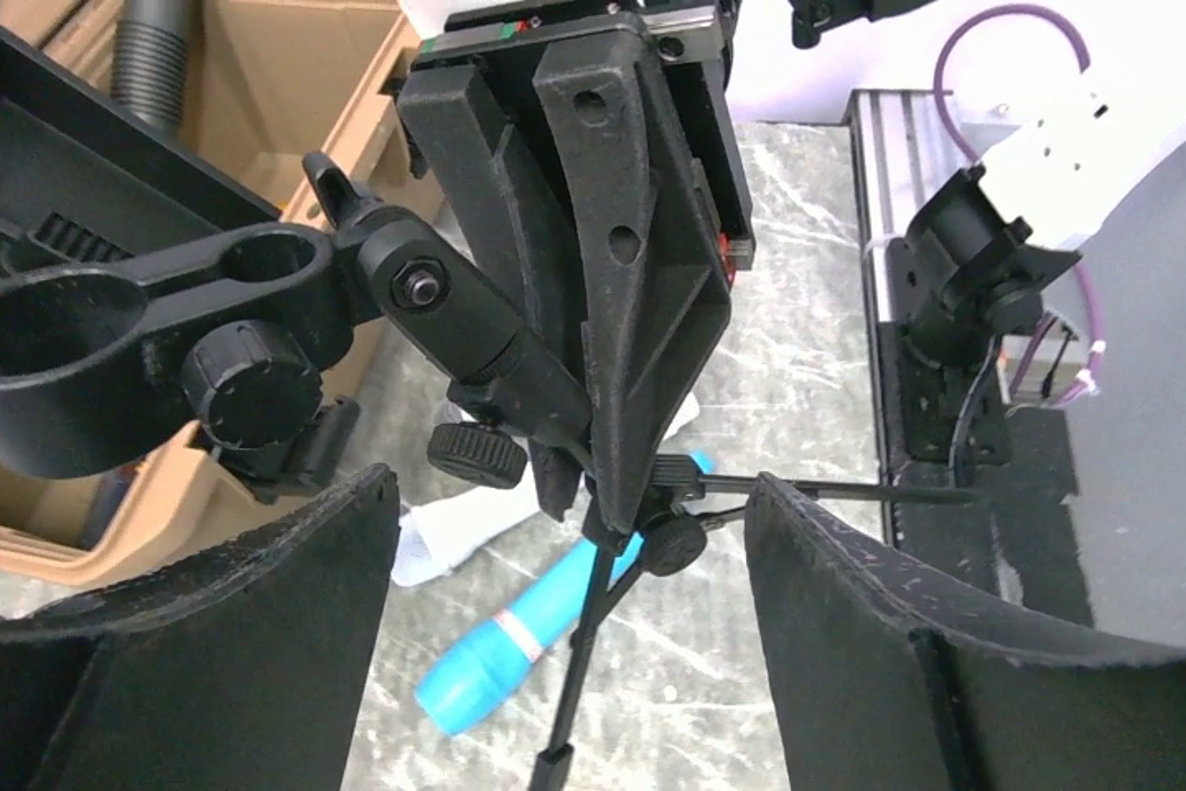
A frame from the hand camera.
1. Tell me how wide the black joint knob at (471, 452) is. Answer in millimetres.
13
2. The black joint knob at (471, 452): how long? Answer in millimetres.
21
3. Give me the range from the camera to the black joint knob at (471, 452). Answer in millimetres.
153
